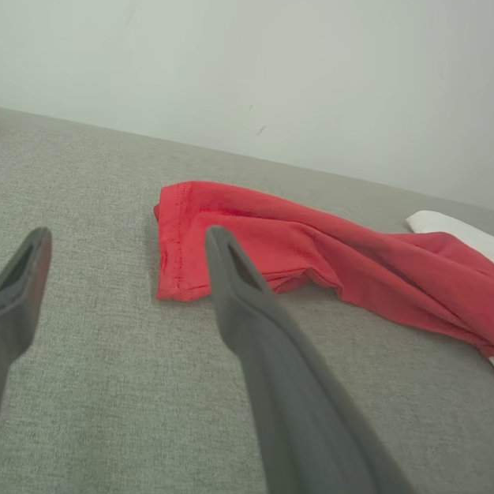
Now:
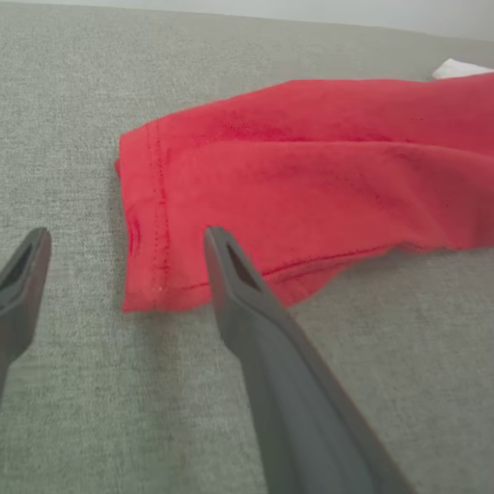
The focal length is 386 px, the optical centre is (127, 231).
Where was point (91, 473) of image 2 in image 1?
[152, 369]
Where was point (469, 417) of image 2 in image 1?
[379, 399]
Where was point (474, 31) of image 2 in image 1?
[458, 194]
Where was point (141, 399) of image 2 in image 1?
[182, 342]
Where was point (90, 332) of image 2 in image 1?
[156, 306]
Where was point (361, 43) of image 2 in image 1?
[348, 188]
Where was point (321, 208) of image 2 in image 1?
[292, 262]
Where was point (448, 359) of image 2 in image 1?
[369, 366]
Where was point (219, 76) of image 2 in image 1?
hidden
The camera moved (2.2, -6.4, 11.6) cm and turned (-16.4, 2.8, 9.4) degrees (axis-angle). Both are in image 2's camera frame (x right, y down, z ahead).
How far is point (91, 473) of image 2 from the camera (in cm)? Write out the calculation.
In image 1: (152, 369)
Lens distortion: small
With the camera's turn undone = (152, 369) rotated by (16.4, -2.8, -9.4) degrees = (144, 249)
Parallax in y = 249 - 473 = -224 px
Pixels from centre = 249 - 231 = 18 px
Depth = (focal length × move down - pixels from centre × move ahead) / parallax = (386 × (-6.4) - 18 × 11.6) / (-224) = (-2470.4 - 208.8) / (-224) = -2679.2 / (-224) = 12.0 cm
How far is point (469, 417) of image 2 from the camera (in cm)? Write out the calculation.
In image 1: (379, 399)
Lens distortion: too large to triangulate
Depth by eye ≈ 14.1 cm
